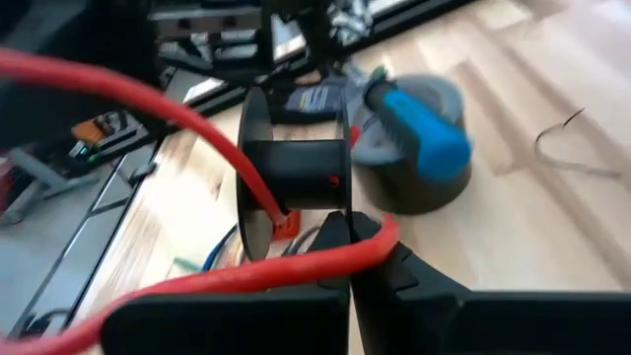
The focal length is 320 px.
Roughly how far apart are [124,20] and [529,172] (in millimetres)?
290

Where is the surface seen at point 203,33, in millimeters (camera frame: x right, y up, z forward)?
(-55, 71, 159)

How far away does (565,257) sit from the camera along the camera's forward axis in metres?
0.208

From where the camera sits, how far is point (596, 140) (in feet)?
0.821

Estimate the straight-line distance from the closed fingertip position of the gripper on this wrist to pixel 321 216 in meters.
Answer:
0.216

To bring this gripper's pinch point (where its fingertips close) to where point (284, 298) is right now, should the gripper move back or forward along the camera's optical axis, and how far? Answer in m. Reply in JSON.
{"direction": "back", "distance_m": 0.074}

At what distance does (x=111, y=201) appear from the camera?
2319 millimetres

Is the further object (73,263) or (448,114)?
(73,263)

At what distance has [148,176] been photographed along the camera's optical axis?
0.559 meters

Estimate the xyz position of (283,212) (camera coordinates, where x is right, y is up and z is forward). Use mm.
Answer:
(-12, -15, 126)

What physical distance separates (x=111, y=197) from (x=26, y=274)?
70.5 cm

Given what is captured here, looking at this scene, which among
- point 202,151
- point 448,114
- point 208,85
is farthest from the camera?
point 208,85

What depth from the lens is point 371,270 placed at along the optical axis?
0.072 metres

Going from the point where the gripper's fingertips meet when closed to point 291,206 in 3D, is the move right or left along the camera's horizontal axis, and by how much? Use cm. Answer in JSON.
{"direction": "left", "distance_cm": 1.9}

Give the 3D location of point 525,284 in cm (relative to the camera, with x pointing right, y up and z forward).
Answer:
(13.8, -7.2, 20.8)

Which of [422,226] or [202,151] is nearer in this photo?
[422,226]

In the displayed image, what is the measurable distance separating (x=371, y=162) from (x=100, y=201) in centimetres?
273.6

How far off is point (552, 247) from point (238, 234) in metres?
0.286

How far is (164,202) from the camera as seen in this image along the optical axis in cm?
47.5

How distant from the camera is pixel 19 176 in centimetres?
287.2

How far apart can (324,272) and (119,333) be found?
3.8 centimetres

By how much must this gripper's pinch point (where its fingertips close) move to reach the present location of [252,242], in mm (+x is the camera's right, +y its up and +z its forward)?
(-32, -5, 5)

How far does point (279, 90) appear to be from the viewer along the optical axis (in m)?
0.509

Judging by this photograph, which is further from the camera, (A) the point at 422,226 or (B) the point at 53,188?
(B) the point at 53,188

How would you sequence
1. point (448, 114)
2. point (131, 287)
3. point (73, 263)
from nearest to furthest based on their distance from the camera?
1. point (448, 114)
2. point (131, 287)
3. point (73, 263)

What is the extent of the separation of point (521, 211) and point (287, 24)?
0.427 metres

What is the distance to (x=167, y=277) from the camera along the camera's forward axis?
1.193 ft
